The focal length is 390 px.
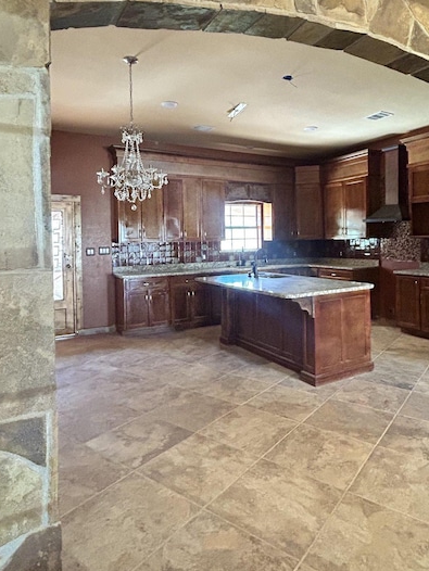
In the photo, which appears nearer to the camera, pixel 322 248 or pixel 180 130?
pixel 180 130

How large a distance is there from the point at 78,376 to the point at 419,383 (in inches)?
125

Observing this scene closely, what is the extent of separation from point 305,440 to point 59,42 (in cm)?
332

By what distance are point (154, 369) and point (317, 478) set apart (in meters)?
2.26

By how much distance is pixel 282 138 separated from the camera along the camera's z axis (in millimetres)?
5766

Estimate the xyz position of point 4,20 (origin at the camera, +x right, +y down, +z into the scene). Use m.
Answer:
(-0.58, -0.75, 1.06)

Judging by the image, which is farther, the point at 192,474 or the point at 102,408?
the point at 102,408

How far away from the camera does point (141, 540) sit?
1.83m

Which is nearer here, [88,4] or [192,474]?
[88,4]

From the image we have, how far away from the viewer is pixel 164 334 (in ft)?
18.7

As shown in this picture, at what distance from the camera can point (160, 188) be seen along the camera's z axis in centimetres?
577

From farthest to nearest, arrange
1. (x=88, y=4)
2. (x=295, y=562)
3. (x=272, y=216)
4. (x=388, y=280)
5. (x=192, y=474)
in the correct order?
(x=272, y=216) > (x=388, y=280) > (x=192, y=474) > (x=295, y=562) > (x=88, y=4)

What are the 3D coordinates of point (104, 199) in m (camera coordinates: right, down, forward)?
(-1.57, -1.28, 5.67)

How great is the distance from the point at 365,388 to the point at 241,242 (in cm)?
405

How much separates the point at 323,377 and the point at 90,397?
6.55ft

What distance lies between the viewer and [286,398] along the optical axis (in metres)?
3.24

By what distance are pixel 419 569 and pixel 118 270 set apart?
16.4 ft

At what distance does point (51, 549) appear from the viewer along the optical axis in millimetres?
1282

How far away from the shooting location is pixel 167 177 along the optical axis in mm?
5921

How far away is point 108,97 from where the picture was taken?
4008 mm

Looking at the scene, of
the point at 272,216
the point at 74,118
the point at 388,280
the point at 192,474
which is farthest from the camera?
the point at 272,216

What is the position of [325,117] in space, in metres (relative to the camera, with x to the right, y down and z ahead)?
(1.41, -2.14, 4.70)

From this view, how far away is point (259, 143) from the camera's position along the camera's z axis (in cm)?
611
